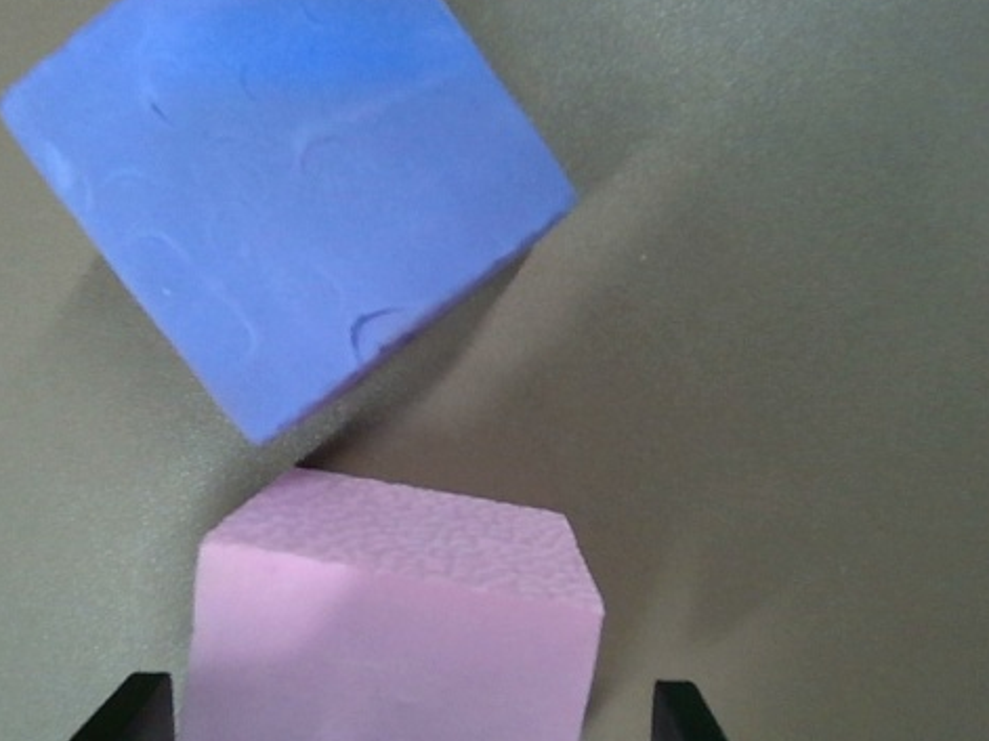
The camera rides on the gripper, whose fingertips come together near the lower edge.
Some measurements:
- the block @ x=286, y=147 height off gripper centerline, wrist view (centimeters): 10.2 up
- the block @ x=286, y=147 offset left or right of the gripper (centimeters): 1.3 to the left
